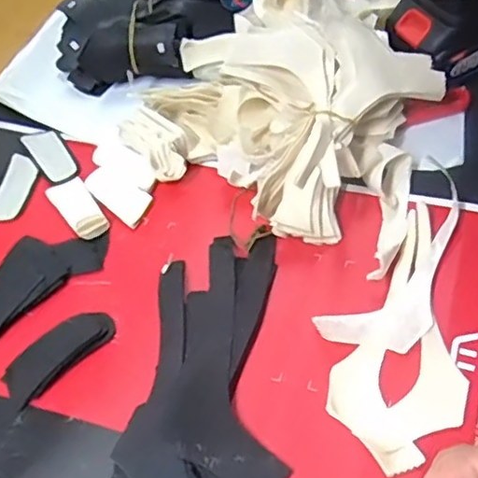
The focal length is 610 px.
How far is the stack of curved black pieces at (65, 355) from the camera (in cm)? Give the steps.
Edge pixels: (9, 397), (110, 317)
True size ≈ 8.8 cm
Apparent size = √((110 − 9)² + (397 − 317)²) = 129 px
Depth = focal length × true size / apparent size = 610 × 8.8 / 129 = 41.6 cm
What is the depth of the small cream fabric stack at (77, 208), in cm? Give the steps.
Edge pixels: (61, 183), (96, 237)
True size ≈ 5.2 cm
Apparent size = √((96 − 61)² + (237 − 183)²) = 64 px
Depth = focal length × true size / apparent size = 610 × 5.2 / 64 = 49.6 cm
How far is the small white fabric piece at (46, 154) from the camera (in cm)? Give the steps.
Edge pixels: (34, 133), (67, 180)
True size ≈ 5.0 cm
Apparent size = √((67 − 34)² + (180 − 133)²) = 57 px
Depth = focal length × true size / apparent size = 610 × 5.0 / 57 = 53.5 cm
